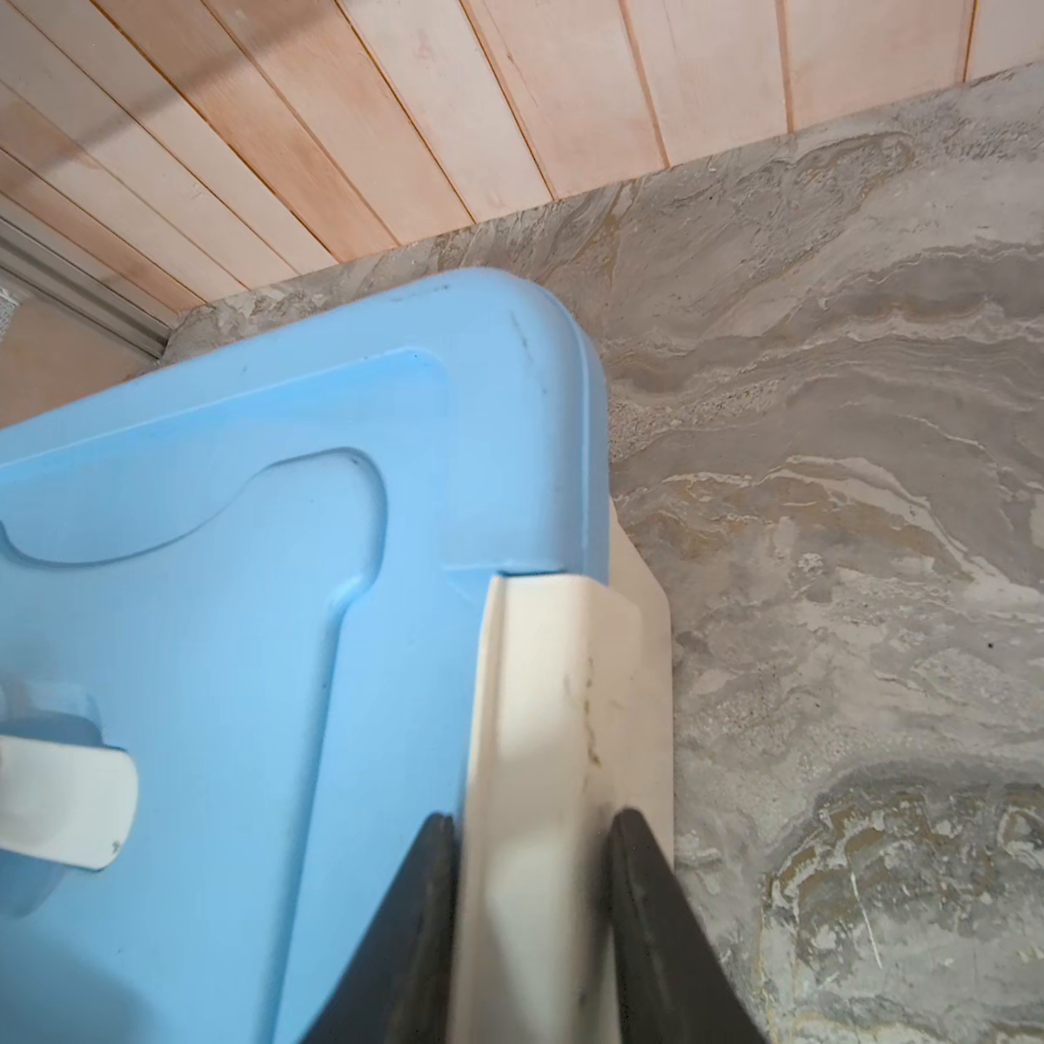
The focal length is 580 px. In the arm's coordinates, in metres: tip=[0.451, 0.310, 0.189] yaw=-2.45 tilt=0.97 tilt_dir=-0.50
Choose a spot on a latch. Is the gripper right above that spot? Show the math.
Latch: pixel (550, 705)
Going straight down, the gripper lands at: (524, 844)
Error right in the picture ≈ 0.010 m
Error up in the picture ≈ 0.019 m
Picture right, in the arm's axes = (cos(yaw), sin(yaw)) = (cos(-2.45), sin(-2.45)) = (-0.770, -0.638)
Picture up, in the arm's axes = (-sin(yaw), cos(yaw)) = (0.638, -0.770)
Move = error right × picture right + error up × picture up = 0.010 × (-0.770, -0.638) + 0.019 × (0.638, -0.770) = (0.004, -0.021) m
New position = tip + move = (0.451, 0.310) + (0.004, -0.021) = (0.455, 0.289) m
Distance to move = √(0.004² + (-0.021)²) = 0.021 m
Lined up (within 0.02 m)? 0.021 ≥ 0.02, so no
